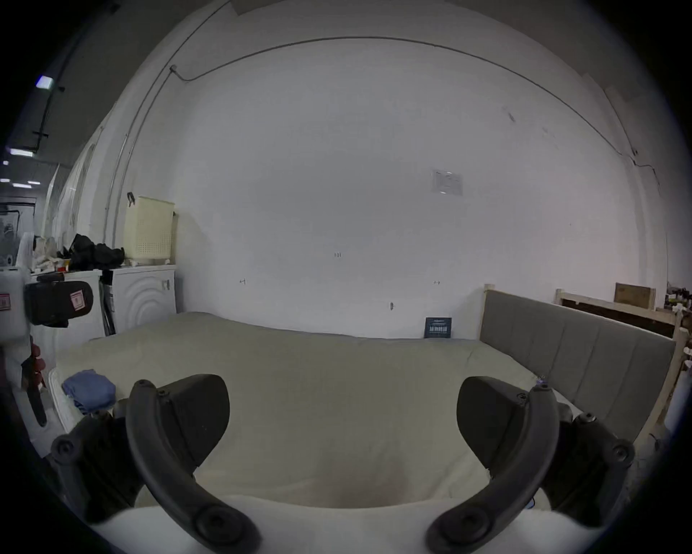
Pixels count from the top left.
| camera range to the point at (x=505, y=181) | 42 inches |
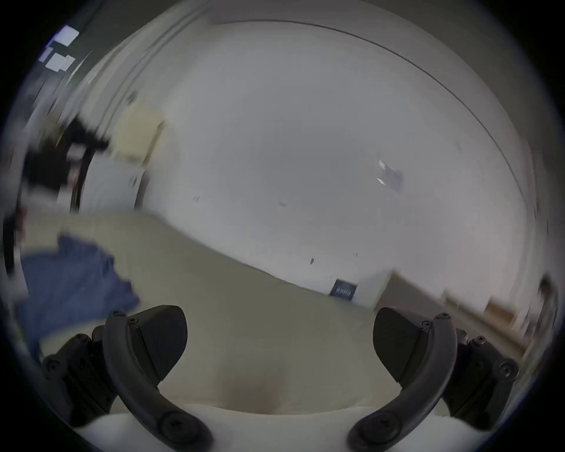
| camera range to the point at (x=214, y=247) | 46 inches |
